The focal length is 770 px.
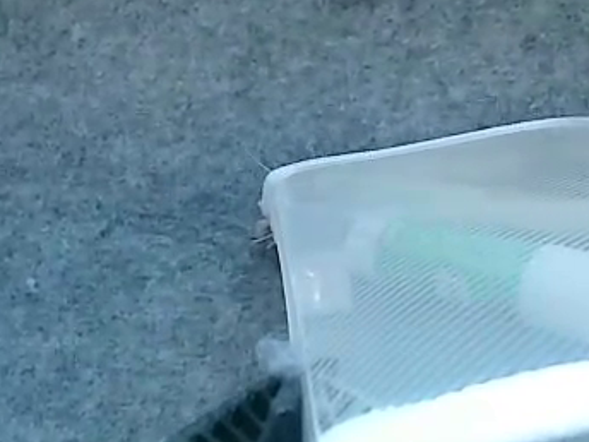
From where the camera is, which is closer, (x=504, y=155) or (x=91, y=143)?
(x=504, y=155)

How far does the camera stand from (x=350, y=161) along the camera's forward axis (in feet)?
0.980

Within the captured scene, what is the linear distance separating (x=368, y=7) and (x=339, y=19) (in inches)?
0.51

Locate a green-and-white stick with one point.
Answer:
(481, 264)

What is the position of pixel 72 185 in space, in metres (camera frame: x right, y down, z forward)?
(-0.090, -0.014, 0.321)

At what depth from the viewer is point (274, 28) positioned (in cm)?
32.8

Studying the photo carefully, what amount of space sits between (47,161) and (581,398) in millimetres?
276

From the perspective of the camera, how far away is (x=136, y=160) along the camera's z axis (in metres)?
0.319

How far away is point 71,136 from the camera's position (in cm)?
32.9

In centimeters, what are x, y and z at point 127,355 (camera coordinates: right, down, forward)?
(-6.3, 5.1, 29.2)

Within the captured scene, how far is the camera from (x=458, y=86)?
0.305 m

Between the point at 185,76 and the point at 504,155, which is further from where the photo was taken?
the point at 185,76

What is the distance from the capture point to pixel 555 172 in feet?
0.842

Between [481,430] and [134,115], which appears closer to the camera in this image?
[481,430]

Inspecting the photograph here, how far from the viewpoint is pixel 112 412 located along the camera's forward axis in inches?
11.24

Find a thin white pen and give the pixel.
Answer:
[548, 211]

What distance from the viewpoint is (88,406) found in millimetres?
288

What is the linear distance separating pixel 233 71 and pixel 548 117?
0.127m

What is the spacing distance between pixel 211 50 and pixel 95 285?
0.108 meters
